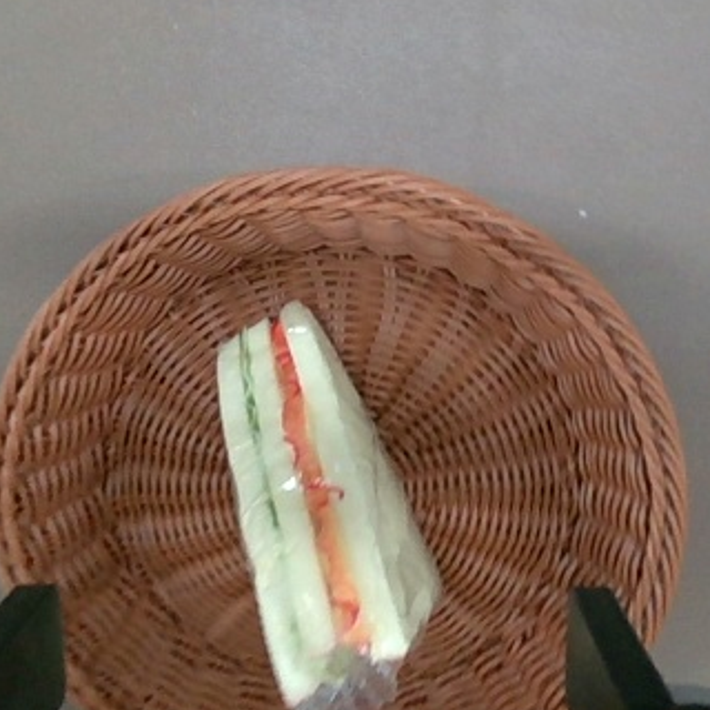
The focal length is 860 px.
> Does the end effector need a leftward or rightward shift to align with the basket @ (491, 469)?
Hmm, right.
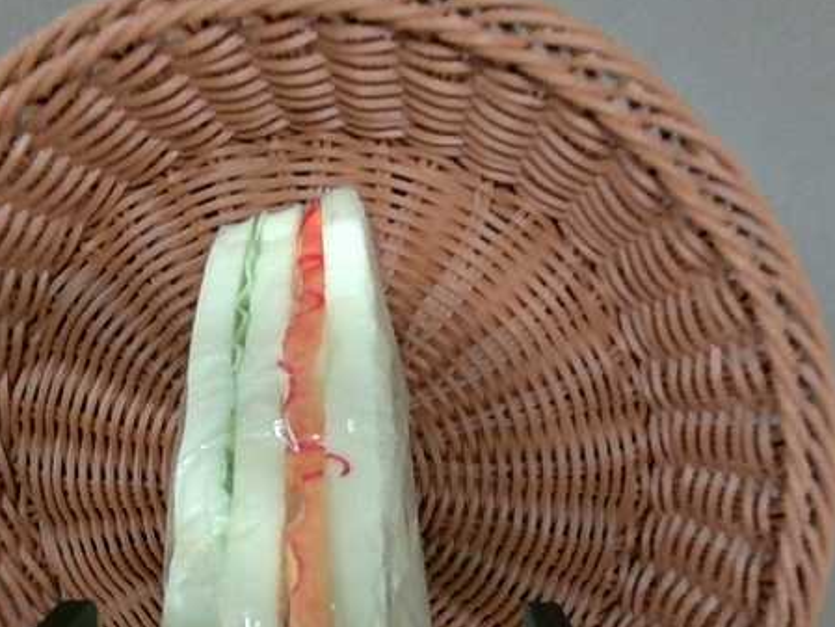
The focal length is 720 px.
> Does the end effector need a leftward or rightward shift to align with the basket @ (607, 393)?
Hmm, right.
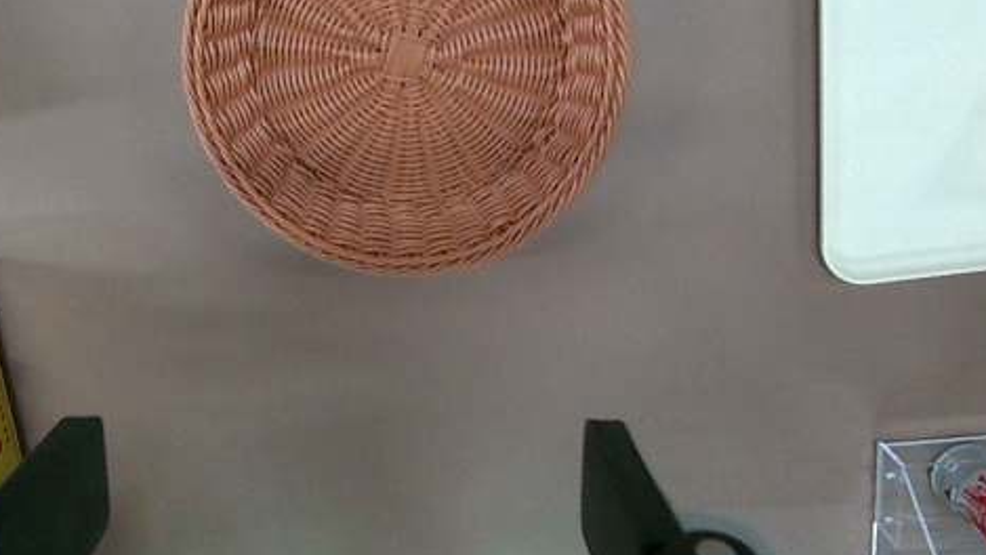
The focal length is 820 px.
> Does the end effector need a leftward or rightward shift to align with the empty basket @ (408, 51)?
Hmm, right.
